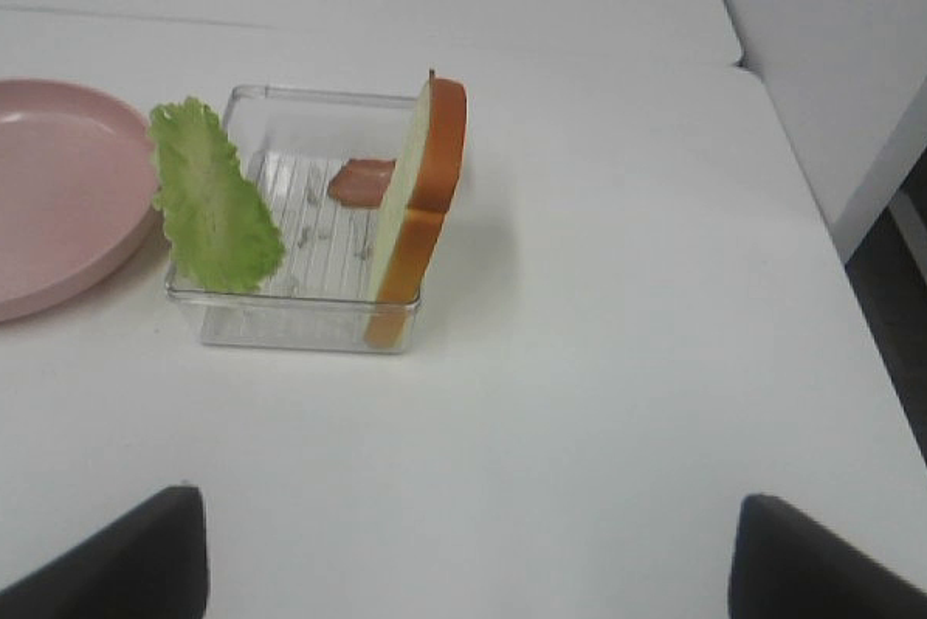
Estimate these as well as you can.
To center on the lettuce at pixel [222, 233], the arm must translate left.
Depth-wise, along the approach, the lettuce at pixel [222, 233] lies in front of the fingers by 0.350 m.
